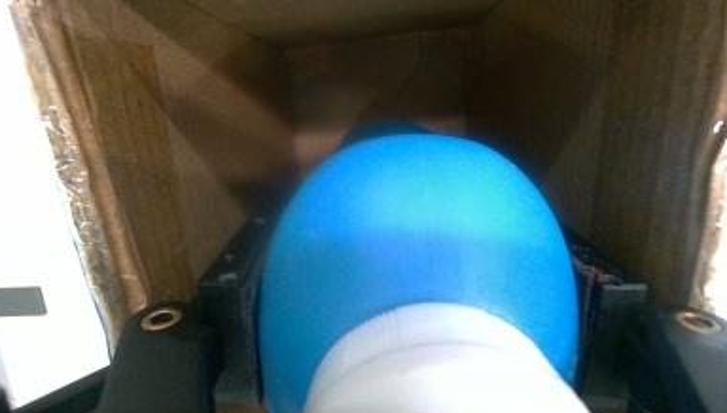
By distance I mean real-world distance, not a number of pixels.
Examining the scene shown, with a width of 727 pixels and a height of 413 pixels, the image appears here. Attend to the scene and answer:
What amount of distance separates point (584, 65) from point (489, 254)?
5.8 centimetres

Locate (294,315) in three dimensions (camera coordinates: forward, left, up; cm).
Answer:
(6.8, 1.1, -1.8)

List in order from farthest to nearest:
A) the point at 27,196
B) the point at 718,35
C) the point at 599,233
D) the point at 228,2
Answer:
the point at 27,196
the point at 228,2
the point at 599,233
the point at 718,35

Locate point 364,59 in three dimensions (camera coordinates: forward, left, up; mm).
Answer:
(206, 0, 73)

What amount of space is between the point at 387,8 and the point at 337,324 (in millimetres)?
115

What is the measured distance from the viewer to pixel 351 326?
0.06m

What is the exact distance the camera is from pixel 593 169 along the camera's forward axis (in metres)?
0.09

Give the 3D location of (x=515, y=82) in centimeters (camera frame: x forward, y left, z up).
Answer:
(13.0, -4.8, 3.9)

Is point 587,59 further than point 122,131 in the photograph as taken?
Yes

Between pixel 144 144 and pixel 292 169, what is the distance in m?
0.13

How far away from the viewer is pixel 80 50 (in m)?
0.06

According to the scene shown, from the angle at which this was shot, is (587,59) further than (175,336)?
Yes

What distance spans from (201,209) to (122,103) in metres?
0.03

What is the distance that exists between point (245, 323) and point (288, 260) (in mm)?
13

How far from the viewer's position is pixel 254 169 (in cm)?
14.4

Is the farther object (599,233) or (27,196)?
(27,196)

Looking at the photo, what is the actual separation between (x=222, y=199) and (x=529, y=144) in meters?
0.08

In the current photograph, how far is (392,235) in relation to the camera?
0.213ft

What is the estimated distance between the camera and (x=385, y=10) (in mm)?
142

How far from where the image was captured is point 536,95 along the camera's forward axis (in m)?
0.12

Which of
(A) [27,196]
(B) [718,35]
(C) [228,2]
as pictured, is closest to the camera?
(B) [718,35]

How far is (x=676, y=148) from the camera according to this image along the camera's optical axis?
0.07 meters

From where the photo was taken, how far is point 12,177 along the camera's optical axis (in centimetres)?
24.8
